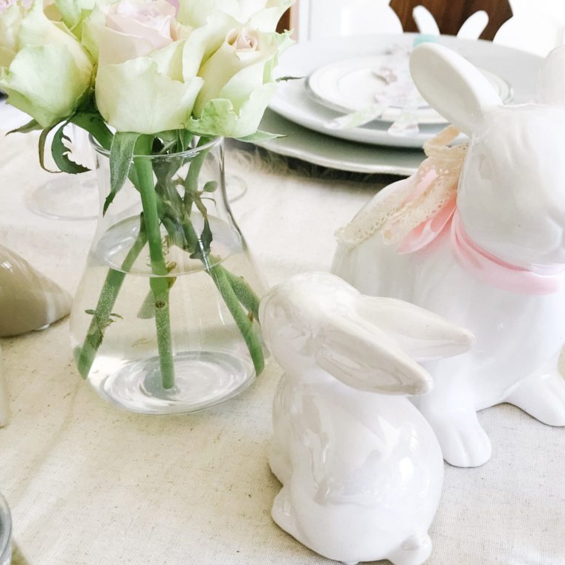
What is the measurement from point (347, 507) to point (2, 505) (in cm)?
18

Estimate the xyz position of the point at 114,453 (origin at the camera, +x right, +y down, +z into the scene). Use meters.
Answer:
(-0.11, 0.11, 0.53)

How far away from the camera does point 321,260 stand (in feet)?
2.40

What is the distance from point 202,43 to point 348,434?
22 cm

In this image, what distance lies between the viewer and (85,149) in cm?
87

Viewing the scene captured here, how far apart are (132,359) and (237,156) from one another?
15.3 inches

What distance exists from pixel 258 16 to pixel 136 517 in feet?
0.95

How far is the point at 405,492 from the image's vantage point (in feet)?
1.41

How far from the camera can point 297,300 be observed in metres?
0.41

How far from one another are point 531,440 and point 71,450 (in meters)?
0.30

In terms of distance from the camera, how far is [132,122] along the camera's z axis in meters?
0.42

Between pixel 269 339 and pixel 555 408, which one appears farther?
pixel 555 408

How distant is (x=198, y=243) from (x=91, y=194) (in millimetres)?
369

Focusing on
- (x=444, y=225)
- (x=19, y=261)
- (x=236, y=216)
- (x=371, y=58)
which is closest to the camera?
(x=444, y=225)

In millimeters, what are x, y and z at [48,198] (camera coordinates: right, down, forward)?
(-235, -85, 834)

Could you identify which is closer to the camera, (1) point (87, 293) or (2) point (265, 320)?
(2) point (265, 320)

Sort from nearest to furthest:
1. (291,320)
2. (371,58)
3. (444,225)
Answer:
(291,320)
(444,225)
(371,58)

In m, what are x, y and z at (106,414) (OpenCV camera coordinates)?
(-0.12, 0.09, 0.56)

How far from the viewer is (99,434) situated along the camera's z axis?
542mm

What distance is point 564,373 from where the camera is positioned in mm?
590

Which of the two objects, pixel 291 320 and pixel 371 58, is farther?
pixel 371 58

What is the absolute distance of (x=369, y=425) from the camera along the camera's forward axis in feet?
1.40

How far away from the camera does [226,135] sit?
44cm
